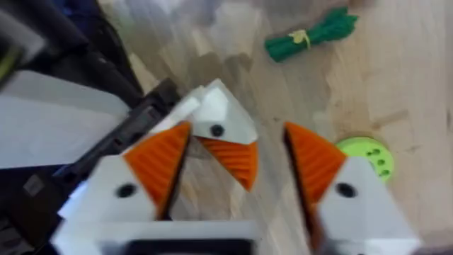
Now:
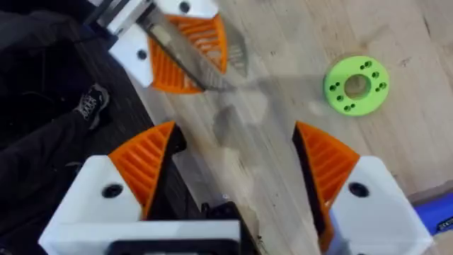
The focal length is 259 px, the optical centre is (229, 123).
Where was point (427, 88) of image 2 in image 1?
[428, 175]
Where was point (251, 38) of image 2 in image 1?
[255, 101]
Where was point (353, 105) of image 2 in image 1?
hidden
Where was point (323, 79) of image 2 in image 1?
hidden
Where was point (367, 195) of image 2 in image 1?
on the gripper
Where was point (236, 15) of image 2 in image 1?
[240, 74]
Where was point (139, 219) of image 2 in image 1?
on the gripper
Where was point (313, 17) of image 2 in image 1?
[328, 90]
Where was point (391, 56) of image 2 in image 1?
[401, 141]
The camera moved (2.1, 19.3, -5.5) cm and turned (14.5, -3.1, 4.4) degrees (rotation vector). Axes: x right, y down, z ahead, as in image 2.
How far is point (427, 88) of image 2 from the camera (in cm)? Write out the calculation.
Match in image 1: (428, 175)
Lens distortion: small
Corrected for the turn = (428, 175) rotated by (-14.5, 3.1, -4.4) degrees = (476, 234)
Parallax in y = 234 - 88 = 146 px
Pixels from centre = 234 - 123 = 111 px
Depth = (focal length · move down - pixels from centre · move ahead) / parallax = (259 · 19.3 - 111 · (-5.5)) / 146 = (4998.7 - (-610.5)) / 146 = 5609.2 / 146 = 38.4 cm
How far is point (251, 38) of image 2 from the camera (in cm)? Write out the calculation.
Match in image 1: (255, 101)
Lens distortion: small
Corrected for the turn = (255, 101) rotated by (-14.5, 3.1, -4.4) degrees = (270, 165)
Parallax in y = 165 - 38 = 127 px
Pixels from centre = 165 - 123 = 42 px
Depth = (focal length · move down - pixels from centre · move ahead) / parallax = (259 · 19.3 - 42 · (-5.5)) / 127 = (4998.7 - (-231)) / 127 = 5229.7 / 127 = 41.2 cm
